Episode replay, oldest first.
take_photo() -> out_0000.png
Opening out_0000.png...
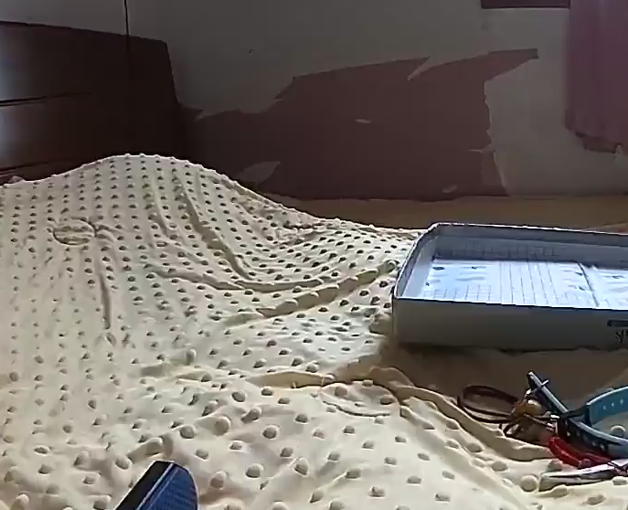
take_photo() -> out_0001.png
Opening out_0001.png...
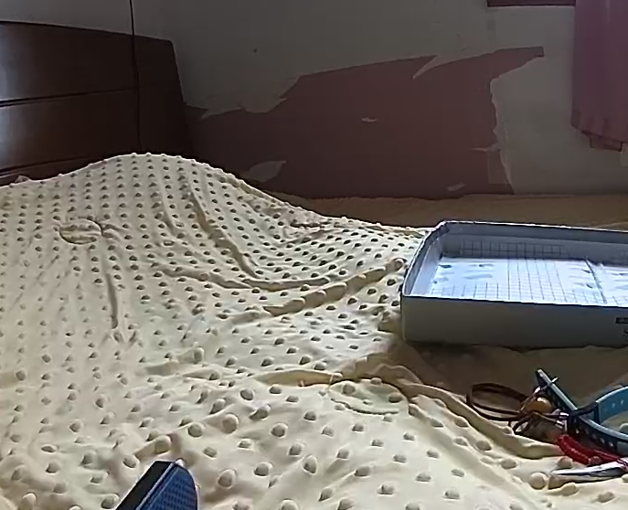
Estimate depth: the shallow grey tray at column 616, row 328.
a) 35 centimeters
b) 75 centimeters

a

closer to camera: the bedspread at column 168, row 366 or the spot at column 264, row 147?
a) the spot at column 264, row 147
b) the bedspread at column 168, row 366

b

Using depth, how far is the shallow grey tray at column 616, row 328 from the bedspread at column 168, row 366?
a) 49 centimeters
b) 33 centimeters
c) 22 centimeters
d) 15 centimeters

b

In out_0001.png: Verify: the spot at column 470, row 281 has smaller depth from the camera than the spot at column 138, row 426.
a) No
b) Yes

a

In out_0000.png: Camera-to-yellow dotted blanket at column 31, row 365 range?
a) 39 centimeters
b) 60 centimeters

a

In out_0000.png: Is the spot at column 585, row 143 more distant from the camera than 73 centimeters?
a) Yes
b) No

a

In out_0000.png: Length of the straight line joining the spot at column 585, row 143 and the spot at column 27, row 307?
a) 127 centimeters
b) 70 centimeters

a

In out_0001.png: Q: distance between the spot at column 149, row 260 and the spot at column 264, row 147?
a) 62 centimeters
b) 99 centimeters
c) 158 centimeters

b

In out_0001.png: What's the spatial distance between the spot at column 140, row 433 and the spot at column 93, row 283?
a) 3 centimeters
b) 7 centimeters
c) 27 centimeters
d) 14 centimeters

c

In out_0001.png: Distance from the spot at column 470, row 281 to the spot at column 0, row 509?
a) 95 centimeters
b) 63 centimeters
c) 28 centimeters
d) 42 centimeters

d

